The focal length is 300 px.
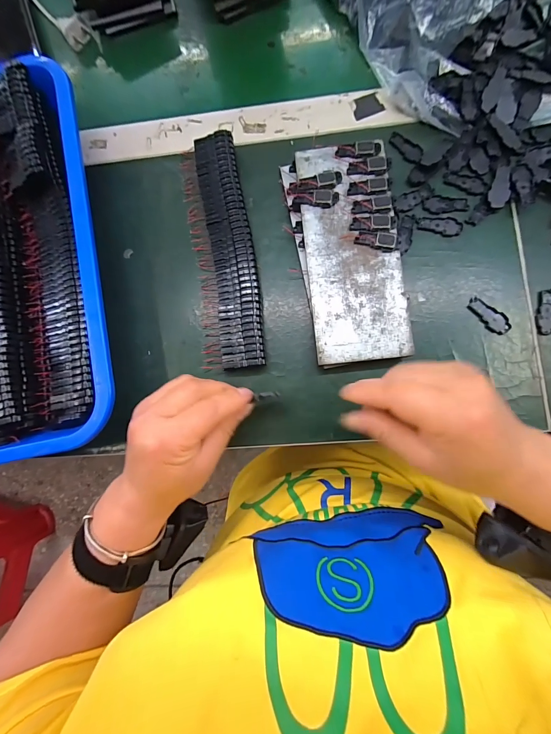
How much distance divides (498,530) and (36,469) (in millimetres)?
1393

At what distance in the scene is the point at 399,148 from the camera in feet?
0.941

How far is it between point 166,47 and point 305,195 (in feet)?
0.921

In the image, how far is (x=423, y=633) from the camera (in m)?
0.180

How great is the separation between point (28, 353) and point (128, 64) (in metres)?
0.360

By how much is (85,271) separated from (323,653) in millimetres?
316

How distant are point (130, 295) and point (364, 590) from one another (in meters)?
0.308

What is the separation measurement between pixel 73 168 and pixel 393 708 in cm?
44.0

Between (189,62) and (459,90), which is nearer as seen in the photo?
(459,90)

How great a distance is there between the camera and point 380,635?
18.3 cm

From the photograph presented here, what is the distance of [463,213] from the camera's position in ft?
0.901

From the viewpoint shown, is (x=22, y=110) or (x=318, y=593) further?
(x=22, y=110)

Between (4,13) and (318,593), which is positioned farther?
(4,13)

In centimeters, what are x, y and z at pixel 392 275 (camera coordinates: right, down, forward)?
(10.0, -7.8, 26.0)

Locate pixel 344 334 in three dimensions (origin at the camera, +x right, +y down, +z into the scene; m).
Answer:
(0.059, -0.028, 0.258)

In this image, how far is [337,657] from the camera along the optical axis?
175 millimetres

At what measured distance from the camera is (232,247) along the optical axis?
278 millimetres

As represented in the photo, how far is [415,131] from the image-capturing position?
290 millimetres

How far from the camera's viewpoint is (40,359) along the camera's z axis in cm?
27.2

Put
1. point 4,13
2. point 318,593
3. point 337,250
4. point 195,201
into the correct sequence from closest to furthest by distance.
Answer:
1. point 318,593
2. point 337,250
3. point 195,201
4. point 4,13

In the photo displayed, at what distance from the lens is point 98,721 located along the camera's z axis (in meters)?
0.152

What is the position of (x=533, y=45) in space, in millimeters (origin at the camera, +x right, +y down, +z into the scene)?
(246, -307, 289)

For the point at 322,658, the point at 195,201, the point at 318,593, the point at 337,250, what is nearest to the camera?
the point at 322,658
